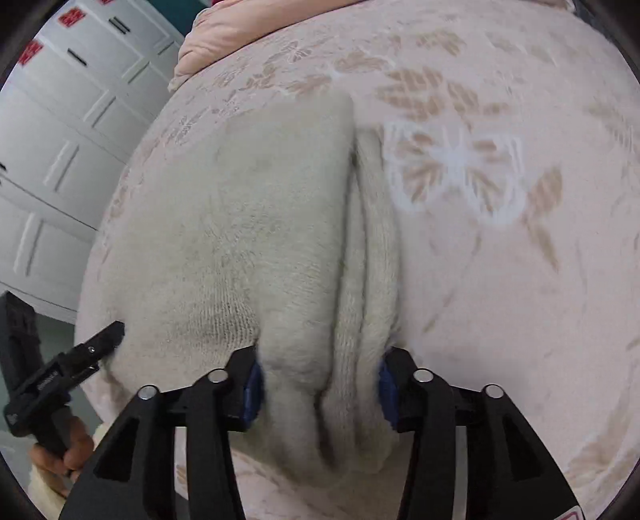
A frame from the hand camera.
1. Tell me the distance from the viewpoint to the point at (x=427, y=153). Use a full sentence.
The point at (x=427, y=153) sits 13.4 cm from the camera.
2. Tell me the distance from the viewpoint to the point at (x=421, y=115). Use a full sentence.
The point at (x=421, y=115) sits 14.5 cm from the camera.
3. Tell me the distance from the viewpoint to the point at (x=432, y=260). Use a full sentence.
The point at (x=432, y=260) sits 11.4 cm from the camera.
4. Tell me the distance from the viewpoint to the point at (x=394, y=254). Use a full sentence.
The point at (x=394, y=254) sits 10.8 cm from the camera.
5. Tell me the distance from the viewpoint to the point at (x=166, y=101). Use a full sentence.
The point at (x=166, y=101) sits 112.0 cm from the camera.
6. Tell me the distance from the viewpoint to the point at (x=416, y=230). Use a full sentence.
The point at (x=416, y=230) sits 12.2 cm from the camera.
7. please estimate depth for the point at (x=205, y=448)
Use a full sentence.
From where the picture was taken, the point at (x=205, y=448) is about 4.5 cm away.
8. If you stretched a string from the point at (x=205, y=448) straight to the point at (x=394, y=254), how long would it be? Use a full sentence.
The 3D distance between the point at (x=205, y=448) and the point at (x=394, y=254) comes to 10.2 cm.
